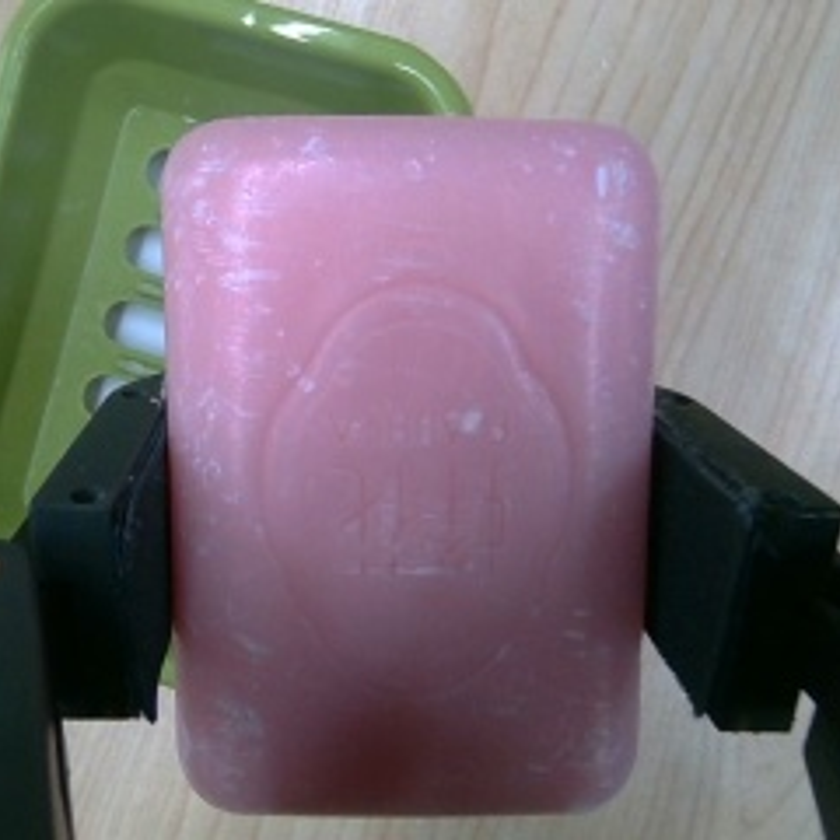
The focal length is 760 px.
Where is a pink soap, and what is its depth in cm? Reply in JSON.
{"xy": [407, 253], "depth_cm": 6.7}
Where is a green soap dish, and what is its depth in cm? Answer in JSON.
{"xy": [120, 68], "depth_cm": 15.1}
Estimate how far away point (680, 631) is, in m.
0.073
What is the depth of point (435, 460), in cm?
6.8
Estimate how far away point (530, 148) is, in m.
0.068
